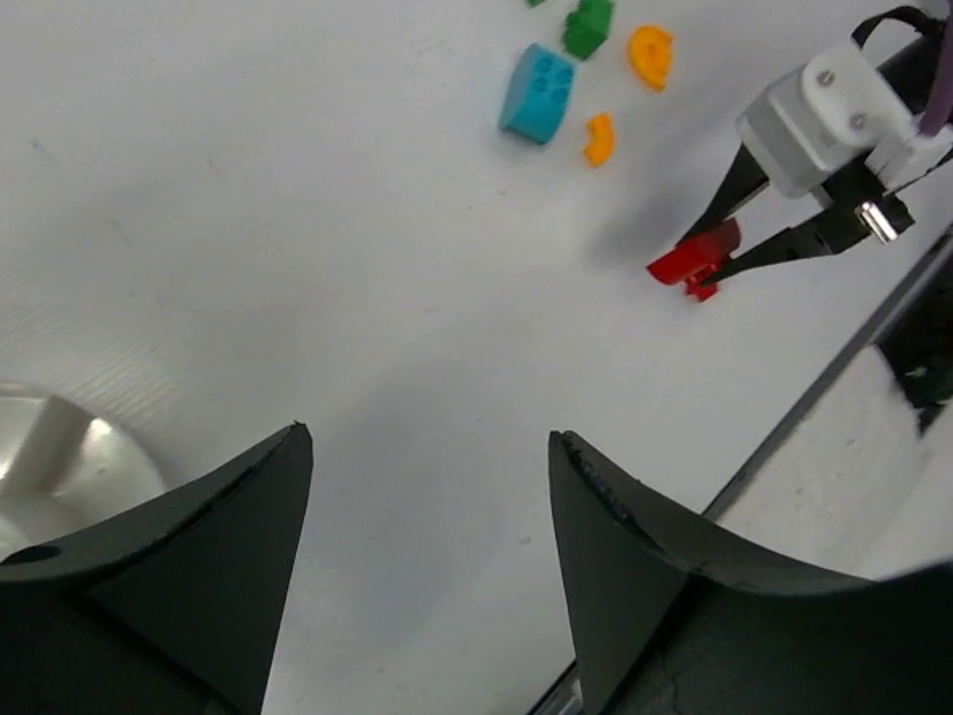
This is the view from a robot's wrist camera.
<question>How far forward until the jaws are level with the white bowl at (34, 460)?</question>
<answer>48 mm</answer>
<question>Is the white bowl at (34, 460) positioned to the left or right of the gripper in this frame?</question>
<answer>left</answer>
